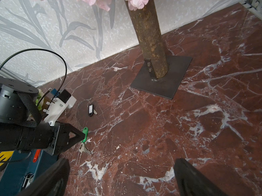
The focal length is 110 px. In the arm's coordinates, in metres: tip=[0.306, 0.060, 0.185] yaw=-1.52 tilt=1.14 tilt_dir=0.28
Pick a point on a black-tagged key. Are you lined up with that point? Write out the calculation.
Black-tagged key: pixel (90, 110)
Going straight down, the gripper lands at: (161, 175)
Offset right in the picture ~ -0.214 m
Offset up in the picture ~ 0.191 m
Picture right, in the arm's axes = (cos(yaw), sin(yaw)) = (cos(-1.52), sin(-1.52)) = (0.051, -0.999)
Picture up, in the arm's axes = (-sin(yaw), cos(yaw)) = (0.999, 0.051)
Move = offset right * picture right + offset up * picture up = -0.214 * (0.051, -0.999) + 0.191 * (0.999, 0.051) = (0.180, 0.224) m
New position = tip + move = (0.306, 0.060) + (0.180, 0.224) = (0.486, 0.284) m
Distance to move = sqrt(0.180**2 + 0.224**2) = 0.287 m
Lined up (within 0.02 m)? 0.287 >= 0.02, so no
